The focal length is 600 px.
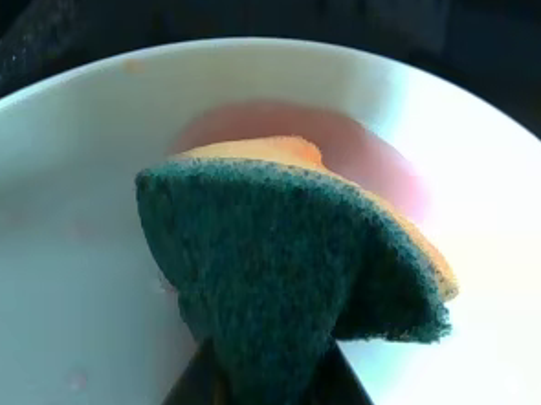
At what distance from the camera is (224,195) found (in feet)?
0.278

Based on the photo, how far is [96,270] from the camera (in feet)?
0.360

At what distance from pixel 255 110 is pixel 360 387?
2.29 inches

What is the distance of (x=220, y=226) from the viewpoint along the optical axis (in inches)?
3.35

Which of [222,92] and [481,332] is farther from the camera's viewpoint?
[481,332]

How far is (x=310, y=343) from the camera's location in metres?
0.083

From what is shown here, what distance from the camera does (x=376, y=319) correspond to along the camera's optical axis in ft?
0.289

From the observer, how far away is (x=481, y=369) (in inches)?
5.18

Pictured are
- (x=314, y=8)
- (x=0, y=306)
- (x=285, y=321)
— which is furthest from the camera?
(x=314, y=8)

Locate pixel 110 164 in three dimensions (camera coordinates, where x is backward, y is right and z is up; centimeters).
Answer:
(-10.6, -2.9, 0.7)

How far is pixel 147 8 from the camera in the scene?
11.5cm

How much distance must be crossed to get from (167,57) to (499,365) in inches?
3.76

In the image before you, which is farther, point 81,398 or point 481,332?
point 481,332

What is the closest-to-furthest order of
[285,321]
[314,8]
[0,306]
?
[285,321]
[0,306]
[314,8]

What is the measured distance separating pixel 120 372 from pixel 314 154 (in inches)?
2.13

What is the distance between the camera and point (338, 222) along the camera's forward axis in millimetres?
83

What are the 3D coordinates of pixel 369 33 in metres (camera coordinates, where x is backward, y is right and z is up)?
(-0.131, 0.022, 0.038)

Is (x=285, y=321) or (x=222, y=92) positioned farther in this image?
(x=222, y=92)

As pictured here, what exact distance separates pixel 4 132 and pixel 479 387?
4.25 inches

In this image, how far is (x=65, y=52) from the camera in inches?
4.33

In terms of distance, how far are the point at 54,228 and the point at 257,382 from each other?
48 millimetres

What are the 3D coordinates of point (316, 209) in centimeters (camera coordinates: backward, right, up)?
(-8.3, 0.6, -0.1)
